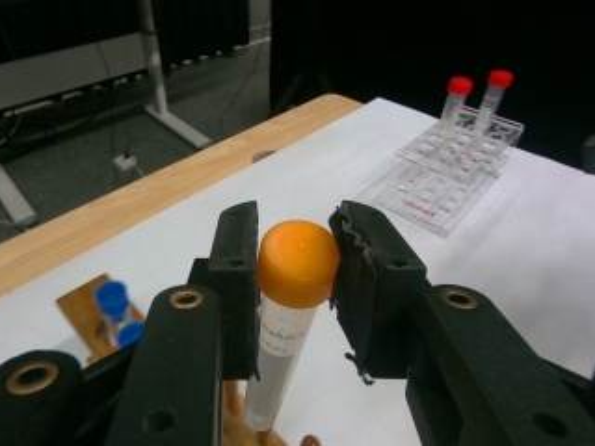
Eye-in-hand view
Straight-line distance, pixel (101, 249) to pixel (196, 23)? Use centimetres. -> It's about 225.6 centimetres.
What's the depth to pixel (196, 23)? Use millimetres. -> That's 2272 millimetres.
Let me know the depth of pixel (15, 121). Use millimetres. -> The depth is 1703 millimetres.
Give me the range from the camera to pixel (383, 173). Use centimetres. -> It's 52.5 centimetres away.
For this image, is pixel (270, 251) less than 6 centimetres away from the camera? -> Nope.
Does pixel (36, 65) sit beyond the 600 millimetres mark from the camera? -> Yep.
